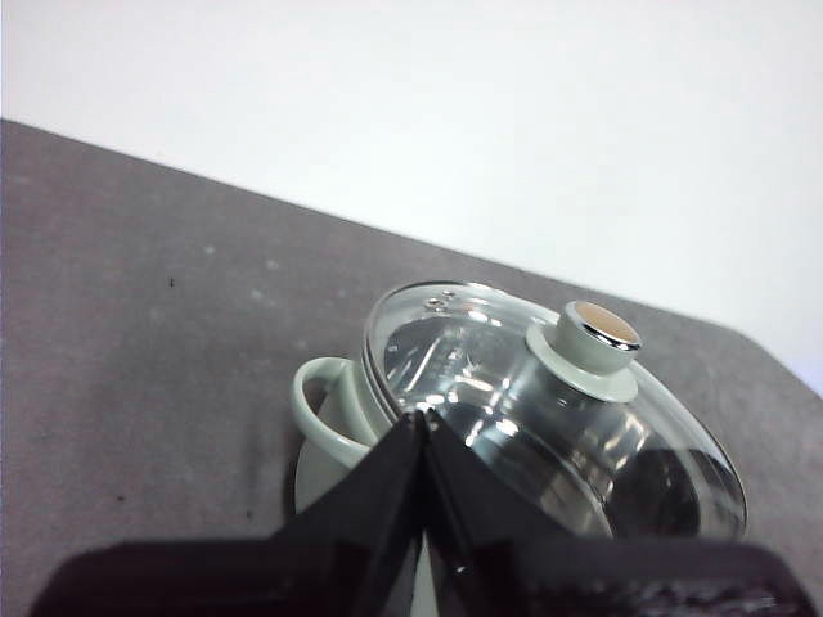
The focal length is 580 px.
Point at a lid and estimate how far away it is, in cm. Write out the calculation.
Position in the image: (544, 391)
Endpoints: (389, 294), (745, 517)
Size in pixels = √((745 - 389)² + (517 - 294)²) = 420 px
True size ≈ 24.2 cm
Depth = focal length · true size / size in pixels = 580 · 24.2 / 420 = 33.4 cm
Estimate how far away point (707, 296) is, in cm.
109.9
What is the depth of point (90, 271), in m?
0.50
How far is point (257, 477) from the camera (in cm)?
38.5
